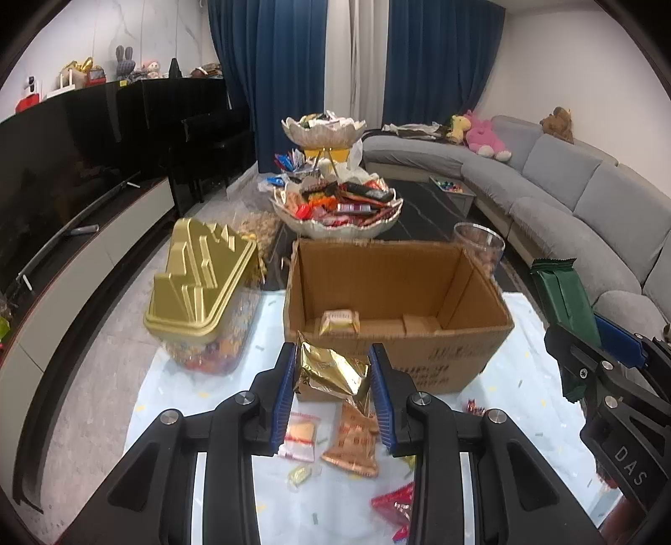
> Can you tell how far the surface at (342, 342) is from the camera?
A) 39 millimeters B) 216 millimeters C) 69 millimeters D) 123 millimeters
B) 216 millimeters
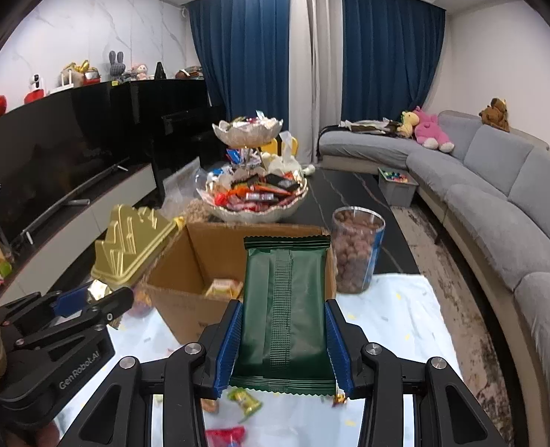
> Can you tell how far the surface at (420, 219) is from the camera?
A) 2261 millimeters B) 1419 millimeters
B) 1419 millimeters
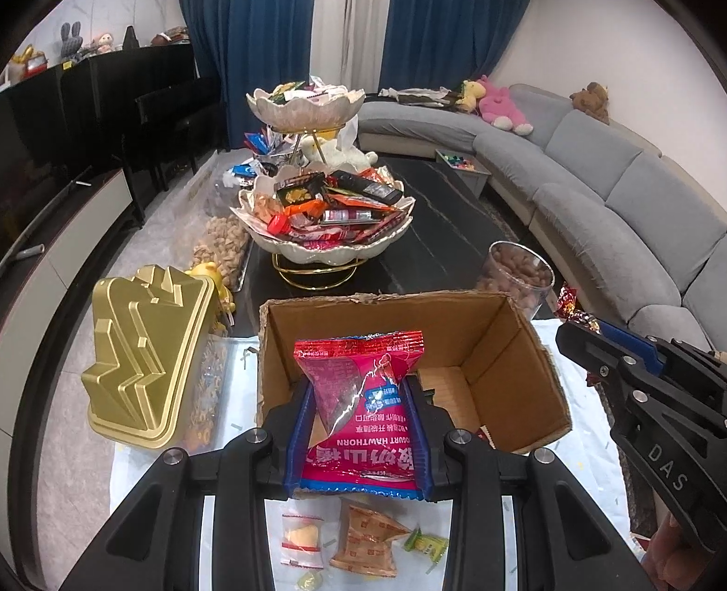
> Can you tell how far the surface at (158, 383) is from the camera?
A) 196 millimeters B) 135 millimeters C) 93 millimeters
A) 196 millimeters
